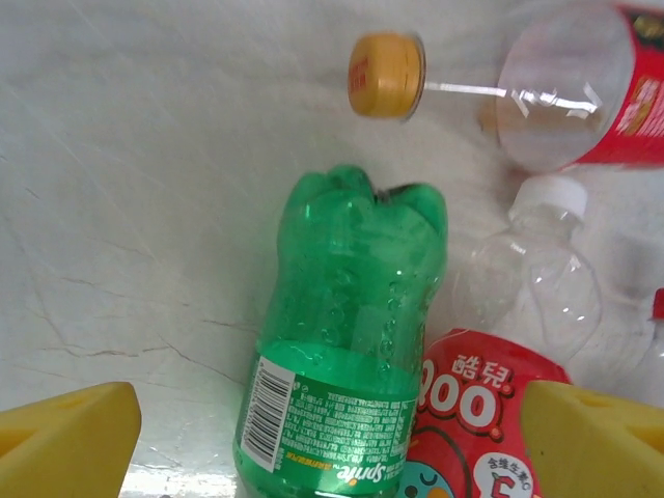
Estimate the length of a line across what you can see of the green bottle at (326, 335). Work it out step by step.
Physical span ~ 5.4 cm
Endpoints: (265, 322), (422, 356)
Span in pixels = sqrt((422 - 265)**2 + (356 - 322)**2) = 161 px
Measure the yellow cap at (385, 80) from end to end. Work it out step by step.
Physical span ~ 2.8 cm
Endpoints: (385, 32), (385, 116)
Span in pixels = 116 - 32 = 84 px
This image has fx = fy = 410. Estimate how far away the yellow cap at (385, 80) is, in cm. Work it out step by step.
Depth = focal length * physical span / span in pixels = 410 * 2.8 / 84 = 13.7 cm
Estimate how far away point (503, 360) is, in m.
0.147
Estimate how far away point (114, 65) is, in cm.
15.6
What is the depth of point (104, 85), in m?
0.155
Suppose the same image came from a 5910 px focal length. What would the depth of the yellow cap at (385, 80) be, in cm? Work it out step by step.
Depth = focal length * physical span / span in pixels = 5910 * 2.8 / 84 = 197.0 cm
